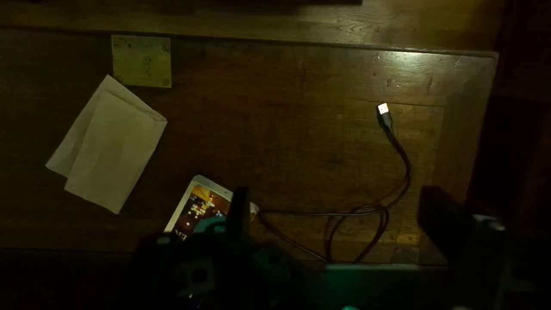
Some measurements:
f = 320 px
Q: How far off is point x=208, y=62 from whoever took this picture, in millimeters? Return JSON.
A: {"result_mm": 430}
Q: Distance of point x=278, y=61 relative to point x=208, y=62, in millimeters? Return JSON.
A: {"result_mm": 94}
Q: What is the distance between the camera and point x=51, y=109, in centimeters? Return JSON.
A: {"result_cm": 44.6}
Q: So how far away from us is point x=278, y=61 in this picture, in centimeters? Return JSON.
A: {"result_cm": 43.0}
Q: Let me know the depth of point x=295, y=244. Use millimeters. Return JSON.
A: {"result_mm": 504}
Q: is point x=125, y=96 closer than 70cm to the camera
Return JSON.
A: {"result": true}
